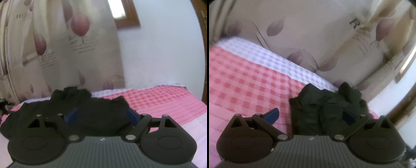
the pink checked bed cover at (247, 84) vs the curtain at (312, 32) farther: the curtain
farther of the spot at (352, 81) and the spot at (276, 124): the spot at (352, 81)
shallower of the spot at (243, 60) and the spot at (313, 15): the spot at (243, 60)
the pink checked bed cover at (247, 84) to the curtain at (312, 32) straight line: 0.274 meters
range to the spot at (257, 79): 0.200 meters
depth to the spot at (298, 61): 0.381 meters
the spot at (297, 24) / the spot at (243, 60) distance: 0.215 meters
